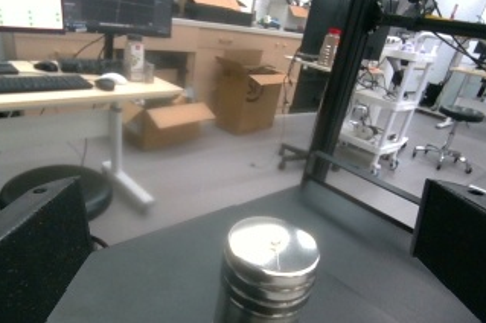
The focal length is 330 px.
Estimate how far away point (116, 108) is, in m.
1.645
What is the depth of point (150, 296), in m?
0.205
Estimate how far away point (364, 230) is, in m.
0.307
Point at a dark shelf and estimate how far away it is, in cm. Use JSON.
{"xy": [145, 297], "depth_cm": 20.4}
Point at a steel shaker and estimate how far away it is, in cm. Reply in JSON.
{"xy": [264, 290], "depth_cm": 12.9}
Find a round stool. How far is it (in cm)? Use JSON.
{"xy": [95, 195], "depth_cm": 96.8}
